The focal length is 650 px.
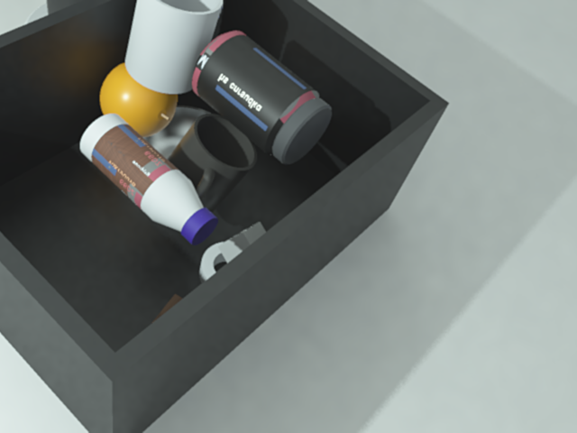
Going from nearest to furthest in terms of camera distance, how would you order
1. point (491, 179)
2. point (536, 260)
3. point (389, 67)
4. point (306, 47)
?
point (389, 67) → point (306, 47) → point (536, 260) → point (491, 179)

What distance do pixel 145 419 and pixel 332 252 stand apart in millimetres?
247

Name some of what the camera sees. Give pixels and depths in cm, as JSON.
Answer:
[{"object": "bottle", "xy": [147, 178], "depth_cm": 52.7}, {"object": "jar", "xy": [261, 96], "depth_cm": 56.8}, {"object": "mug", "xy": [208, 167], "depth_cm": 57.8}]

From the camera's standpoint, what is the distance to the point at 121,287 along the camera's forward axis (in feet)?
2.018

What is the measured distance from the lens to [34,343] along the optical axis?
48.9 cm

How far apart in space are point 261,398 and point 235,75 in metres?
0.291

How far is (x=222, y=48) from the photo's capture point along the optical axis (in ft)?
1.917

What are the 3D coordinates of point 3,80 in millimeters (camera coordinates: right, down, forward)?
(-250, -119, 561)

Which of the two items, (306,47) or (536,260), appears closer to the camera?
(306,47)

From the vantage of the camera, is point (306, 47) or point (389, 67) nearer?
point (389, 67)

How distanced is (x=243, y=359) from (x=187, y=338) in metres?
0.155

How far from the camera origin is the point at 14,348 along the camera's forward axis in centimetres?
55.9

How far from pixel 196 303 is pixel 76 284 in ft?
0.721

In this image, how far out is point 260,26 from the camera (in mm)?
710

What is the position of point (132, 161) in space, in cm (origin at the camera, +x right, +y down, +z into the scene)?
(-12.9, -4.5, 53.2)

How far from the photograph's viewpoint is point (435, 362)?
64.5 cm

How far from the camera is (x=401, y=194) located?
0.767m

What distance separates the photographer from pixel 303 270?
1.998 feet
